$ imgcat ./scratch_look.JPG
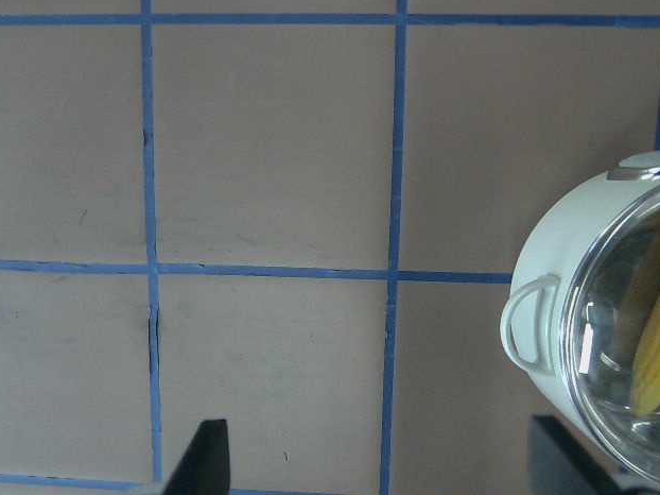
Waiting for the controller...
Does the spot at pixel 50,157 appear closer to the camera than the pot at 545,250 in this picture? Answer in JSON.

{"answer": false}

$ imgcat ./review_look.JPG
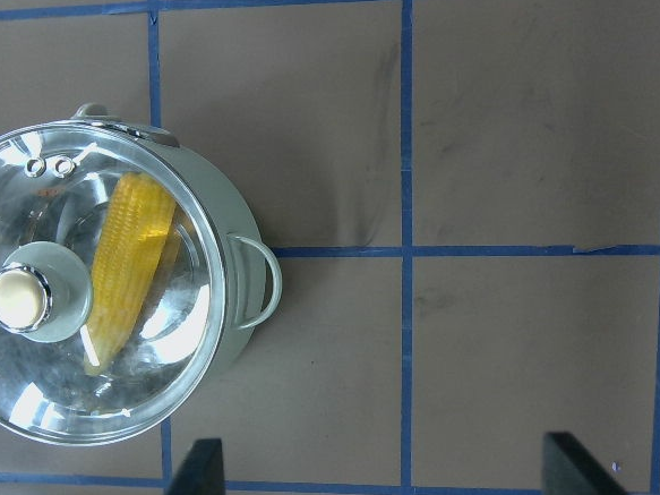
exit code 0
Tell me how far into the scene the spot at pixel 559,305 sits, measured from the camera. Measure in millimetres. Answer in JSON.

{"answer_mm": 485}

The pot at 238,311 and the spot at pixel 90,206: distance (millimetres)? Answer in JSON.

{"answer_mm": 173}

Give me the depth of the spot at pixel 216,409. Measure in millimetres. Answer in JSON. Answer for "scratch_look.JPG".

{"answer_mm": 506}

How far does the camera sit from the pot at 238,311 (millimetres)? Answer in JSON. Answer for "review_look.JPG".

{"answer_mm": 402}

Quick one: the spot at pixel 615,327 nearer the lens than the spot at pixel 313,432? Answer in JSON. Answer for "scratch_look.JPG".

{"answer": true}

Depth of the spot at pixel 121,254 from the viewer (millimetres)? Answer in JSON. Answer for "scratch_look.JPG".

{"answer_mm": 494}

